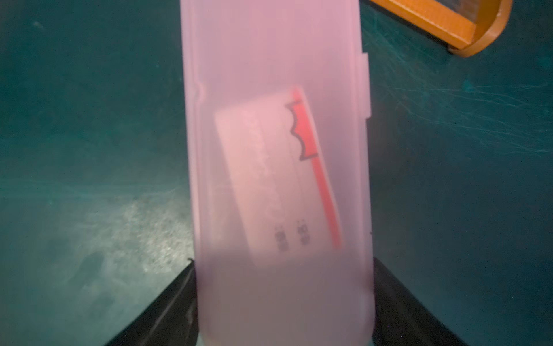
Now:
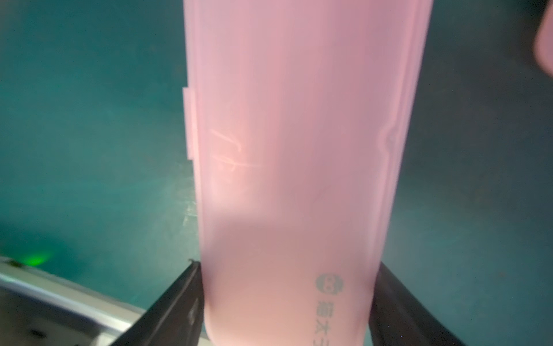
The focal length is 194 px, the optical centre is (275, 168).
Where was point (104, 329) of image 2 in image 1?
out of view
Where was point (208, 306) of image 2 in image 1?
moved
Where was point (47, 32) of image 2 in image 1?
out of view
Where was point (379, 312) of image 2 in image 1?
on the gripper
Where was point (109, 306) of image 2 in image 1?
out of view
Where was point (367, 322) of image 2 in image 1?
moved
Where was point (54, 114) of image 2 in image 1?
out of view
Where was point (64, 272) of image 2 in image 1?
out of view
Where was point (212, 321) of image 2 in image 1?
moved
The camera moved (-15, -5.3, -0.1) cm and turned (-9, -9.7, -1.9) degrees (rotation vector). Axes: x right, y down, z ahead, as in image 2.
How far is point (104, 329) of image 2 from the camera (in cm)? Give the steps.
In image 1: out of view, so can't triangulate
Depth ≈ 17.0 cm
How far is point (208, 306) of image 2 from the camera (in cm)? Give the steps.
In image 1: it moved, so can't triangulate
Depth ≈ 8.4 cm
